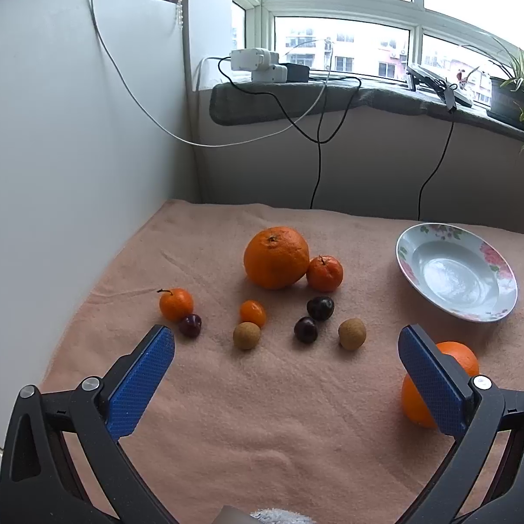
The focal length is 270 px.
(1) To reach the flowered plate at 449,265 from the image centre, should the gripper move away from or towards the image's right edge?
(A) towards (B) away from
Solution: A
(2) Compared with the brown fruit at 247,333, is the large rough-skinned orange at 276,257 the object that calls for a narrower grip from the robot hand?
(A) yes (B) no
Solution: B
(3) Is it a mistake to try to cover the brown fruit at 247,333 with a cloth cut exactly to the outline of the large rough-skinned orange at 276,257?
(A) no (B) yes
Solution: A
